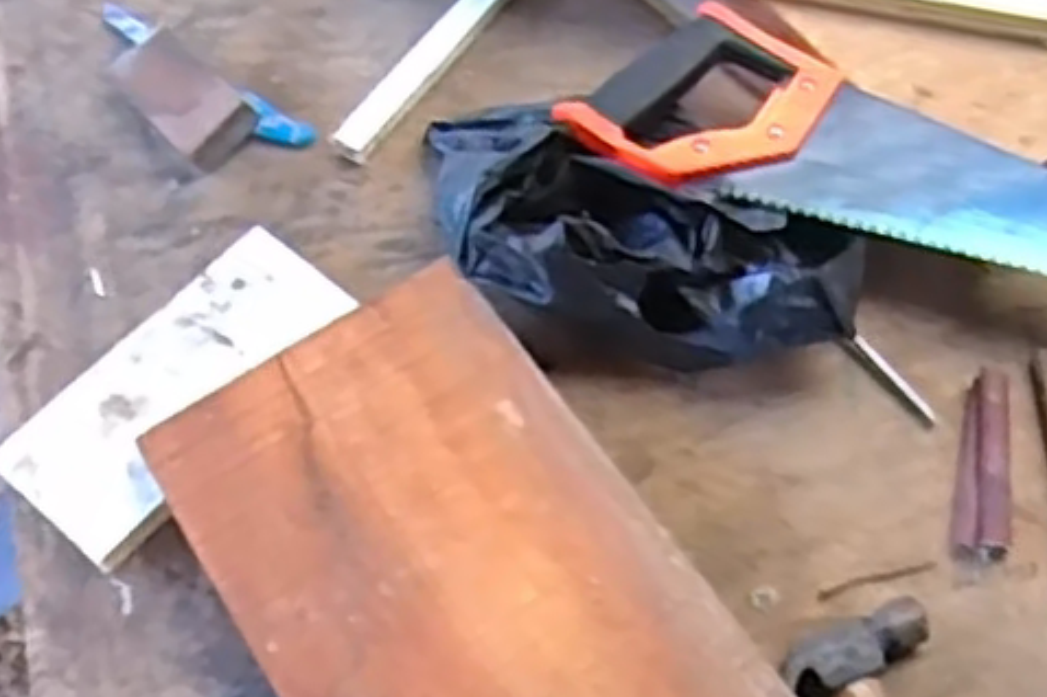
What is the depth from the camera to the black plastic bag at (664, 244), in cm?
73.2
